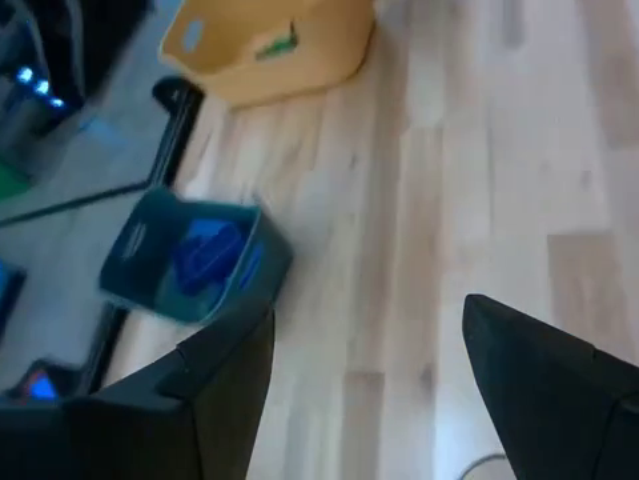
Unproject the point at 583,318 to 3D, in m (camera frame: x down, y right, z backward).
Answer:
(0.057, 0.194, -0.309)

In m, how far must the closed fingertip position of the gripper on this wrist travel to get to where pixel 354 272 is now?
0.313

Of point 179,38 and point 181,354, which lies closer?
point 181,354

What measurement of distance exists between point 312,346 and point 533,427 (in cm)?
34.4

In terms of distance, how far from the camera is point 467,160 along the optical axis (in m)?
0.417

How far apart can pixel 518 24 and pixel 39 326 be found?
2445 millimetres

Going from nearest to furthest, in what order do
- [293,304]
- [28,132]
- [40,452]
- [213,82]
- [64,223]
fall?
[40,452] < [293,304] < [213,82] < [64,223] < [28,132]

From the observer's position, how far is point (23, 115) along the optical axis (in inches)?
134.60

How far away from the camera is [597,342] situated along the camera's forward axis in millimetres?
299

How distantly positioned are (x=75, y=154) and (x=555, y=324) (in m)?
3.185

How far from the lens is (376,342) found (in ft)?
1.240

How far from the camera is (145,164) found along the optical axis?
2.367 metres

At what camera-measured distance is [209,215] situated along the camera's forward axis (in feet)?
1.678

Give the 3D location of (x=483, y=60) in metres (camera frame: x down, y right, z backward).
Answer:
(-0.195, 0.179, -0.465)

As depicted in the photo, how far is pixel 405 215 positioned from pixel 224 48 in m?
0.448

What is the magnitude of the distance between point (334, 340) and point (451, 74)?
1.047 feet

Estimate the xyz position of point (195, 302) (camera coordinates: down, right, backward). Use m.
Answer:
(0.072, -0.143, -0.500)

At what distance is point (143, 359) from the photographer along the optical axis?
0.506 metres

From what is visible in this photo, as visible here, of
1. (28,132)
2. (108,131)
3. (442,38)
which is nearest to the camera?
(442,38)

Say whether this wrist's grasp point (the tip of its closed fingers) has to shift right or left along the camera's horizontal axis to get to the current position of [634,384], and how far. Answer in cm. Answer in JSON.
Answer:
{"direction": "right", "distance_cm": 3.4}

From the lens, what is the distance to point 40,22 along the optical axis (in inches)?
12.68

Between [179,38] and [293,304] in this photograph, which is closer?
[293,304]

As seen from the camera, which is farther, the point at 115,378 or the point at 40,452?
the point at 115,378

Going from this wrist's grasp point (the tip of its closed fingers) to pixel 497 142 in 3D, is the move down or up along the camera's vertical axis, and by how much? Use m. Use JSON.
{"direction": "up", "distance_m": 0.114}

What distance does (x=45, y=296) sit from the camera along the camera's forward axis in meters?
2.256

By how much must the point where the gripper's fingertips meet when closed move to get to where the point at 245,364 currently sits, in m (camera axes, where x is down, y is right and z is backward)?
(0.004, -0.027, 0.026)

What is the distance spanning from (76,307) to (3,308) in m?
0.673
